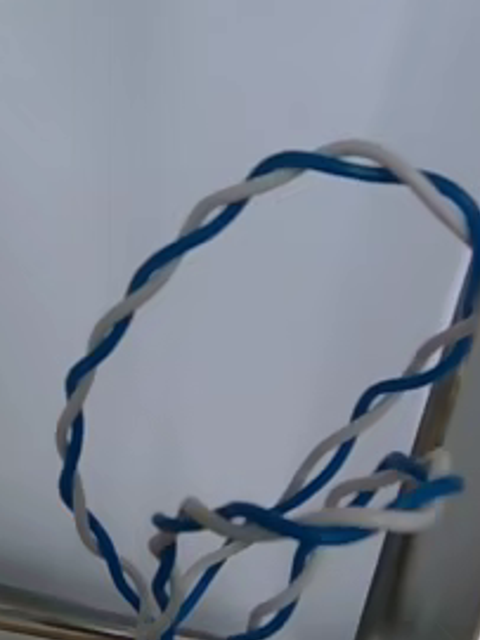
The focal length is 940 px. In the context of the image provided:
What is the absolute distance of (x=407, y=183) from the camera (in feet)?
0.590

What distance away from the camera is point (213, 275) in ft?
0.614

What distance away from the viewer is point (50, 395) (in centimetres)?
19.5

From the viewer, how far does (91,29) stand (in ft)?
0.560

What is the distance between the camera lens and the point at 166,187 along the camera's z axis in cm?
18.1

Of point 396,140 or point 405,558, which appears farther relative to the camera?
point 405,558

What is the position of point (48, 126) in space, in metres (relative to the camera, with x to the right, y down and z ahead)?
(-0.037, -0.037, 0.176)

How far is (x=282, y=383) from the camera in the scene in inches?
7.69

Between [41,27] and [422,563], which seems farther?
[422,563]

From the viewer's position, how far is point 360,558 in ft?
0.683

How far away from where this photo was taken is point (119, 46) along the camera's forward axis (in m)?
0.172

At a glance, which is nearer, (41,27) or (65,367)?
(41,27)

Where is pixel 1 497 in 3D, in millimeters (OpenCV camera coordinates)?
(-53, 39, 203)

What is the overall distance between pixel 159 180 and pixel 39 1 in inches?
1.57

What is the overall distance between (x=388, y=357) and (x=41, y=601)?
0.096 meters

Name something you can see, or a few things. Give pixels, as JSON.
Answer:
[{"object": "blue-white cable", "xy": [289, 518]}]

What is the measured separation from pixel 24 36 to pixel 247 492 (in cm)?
10.5

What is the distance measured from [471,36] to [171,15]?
0.055 m
